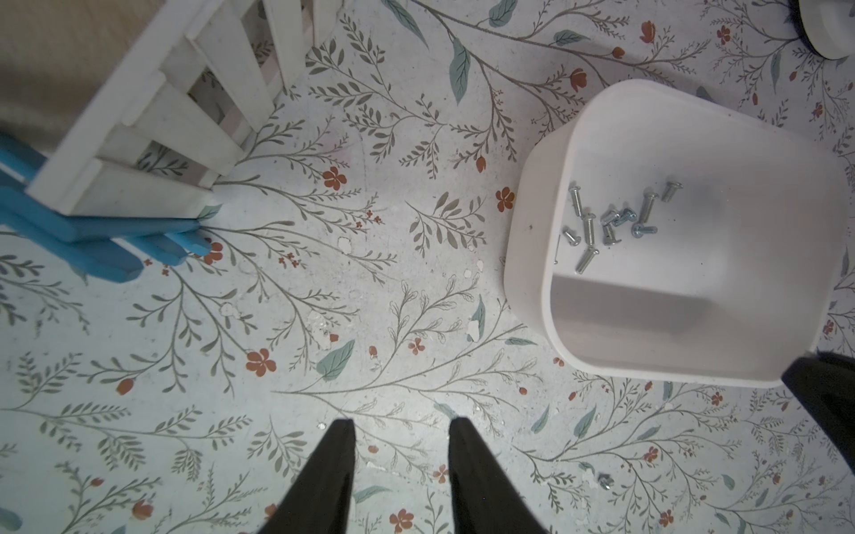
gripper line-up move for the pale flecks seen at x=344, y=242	left by 1.7 inches and up by 0.3 inches
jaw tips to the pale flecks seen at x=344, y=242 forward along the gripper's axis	5.1 inches
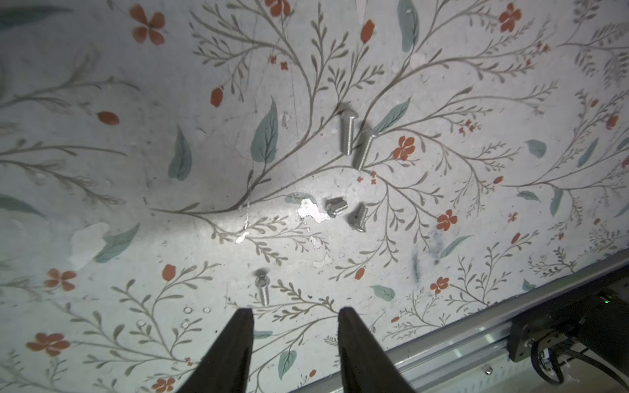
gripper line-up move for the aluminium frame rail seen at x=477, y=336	right by 7.6 inches and down by 5.8 inches
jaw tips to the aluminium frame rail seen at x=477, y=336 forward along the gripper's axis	3.4 inches
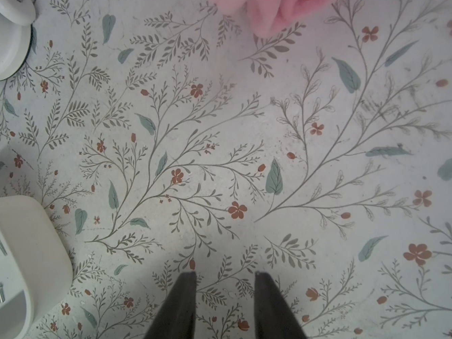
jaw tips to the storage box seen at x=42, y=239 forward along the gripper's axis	5.5 inches
